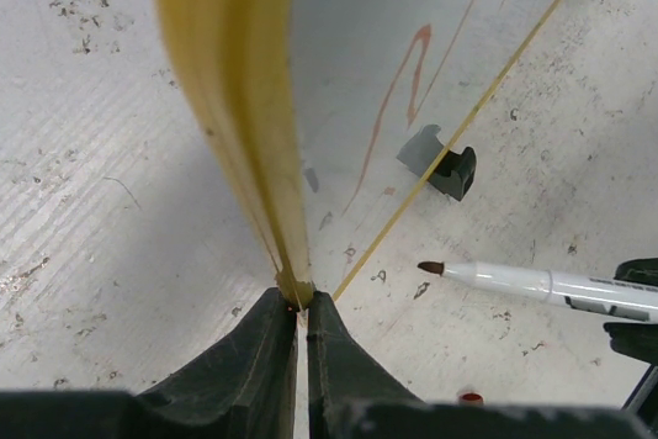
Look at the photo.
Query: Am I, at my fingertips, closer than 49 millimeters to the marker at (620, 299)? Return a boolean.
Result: False
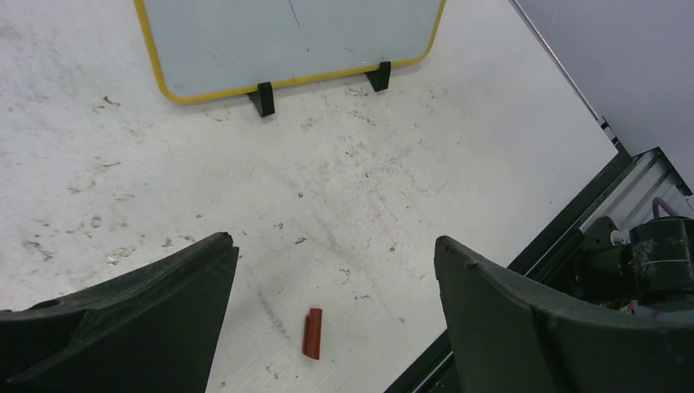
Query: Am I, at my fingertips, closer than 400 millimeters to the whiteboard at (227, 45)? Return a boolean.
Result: True
